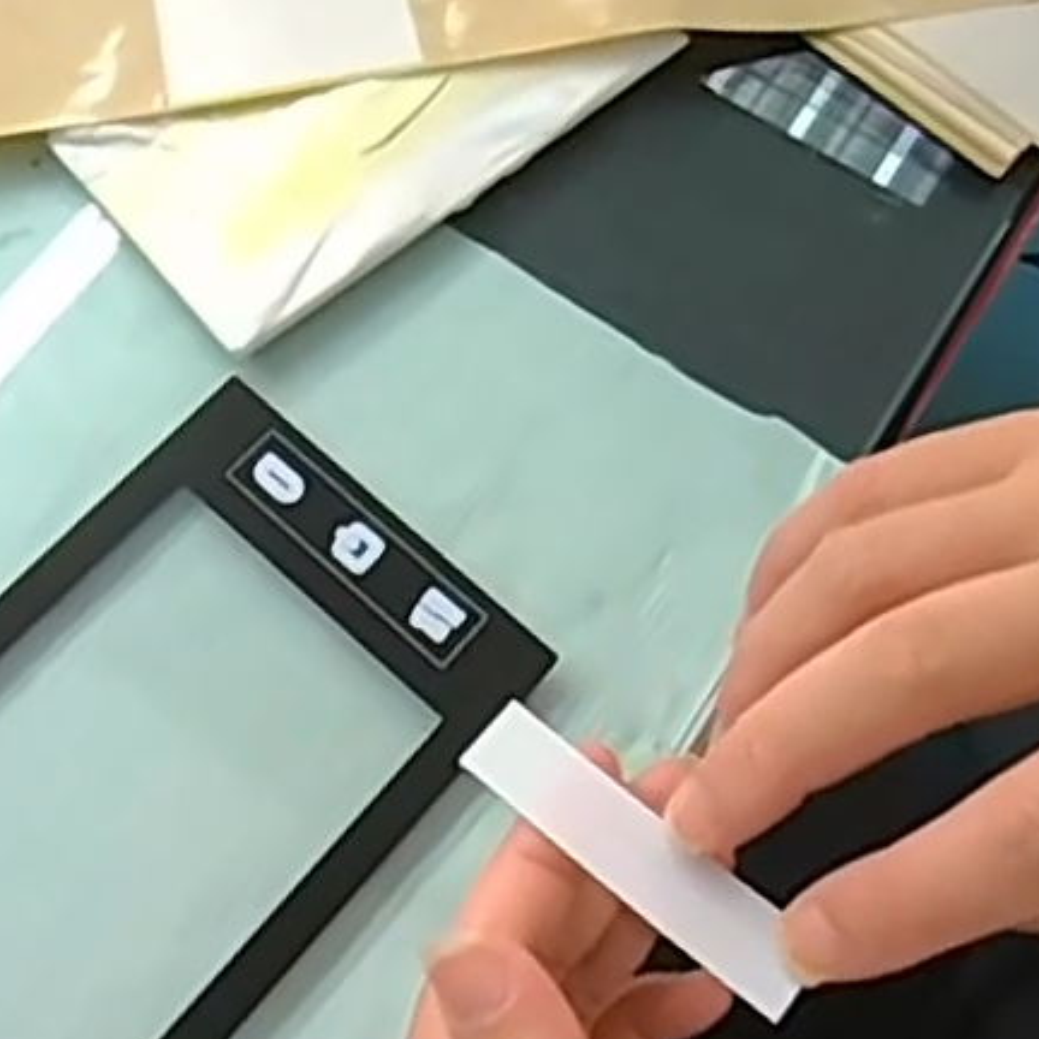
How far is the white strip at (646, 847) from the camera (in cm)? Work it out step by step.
Endpoints: (481, 732), (799, 988)
Real size ~ 6.9 cm
Size in the image = sqrt((799 - 481)**2 + (988 - 732)**2) = 408 px
Focal length ~ 1490 px
Distance from the camera = focal length * real size / size in the image = 1490 * 6.9 / 408 = 25.2 cm
